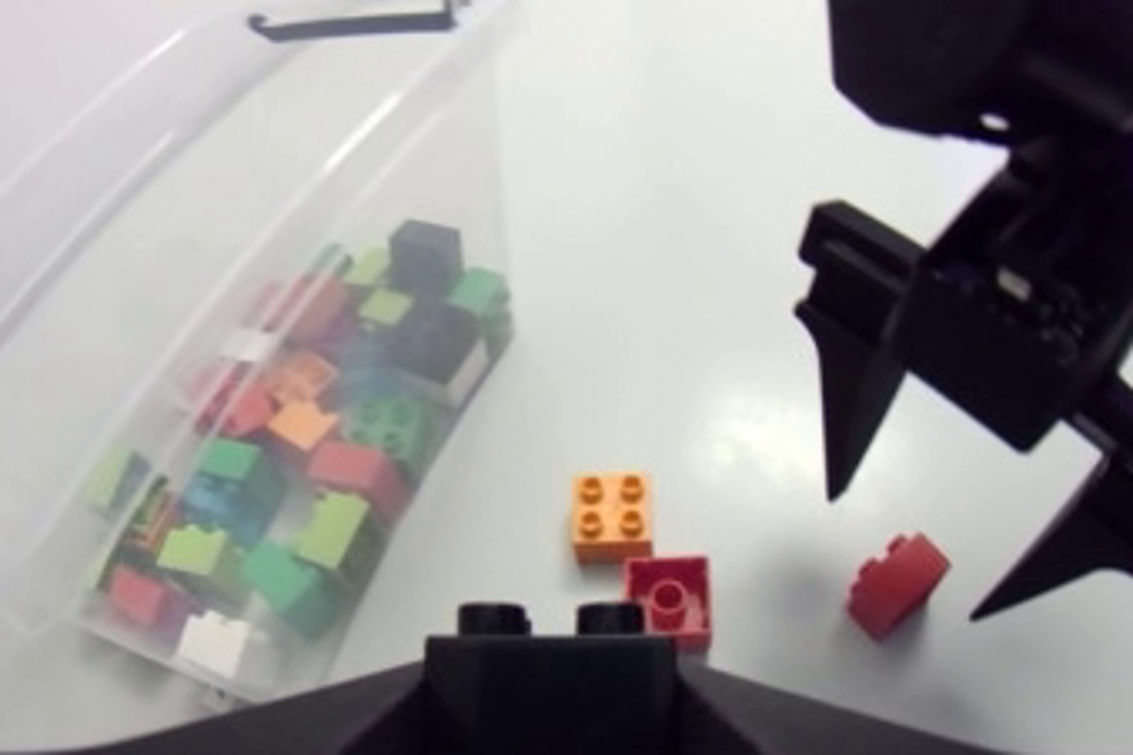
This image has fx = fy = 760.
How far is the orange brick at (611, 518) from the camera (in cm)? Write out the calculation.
Real size ≈ 3.4 cm
Endpoints: (611, 476), (611, 559)
Size in the image = 559 − 476 = 83 px
Depth = focal length × real size / size in the image = 760 × 3.4 / 83 = 31.1 cm
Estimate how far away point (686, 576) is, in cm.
28.4
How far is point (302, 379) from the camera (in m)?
0.228
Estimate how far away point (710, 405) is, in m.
0.343
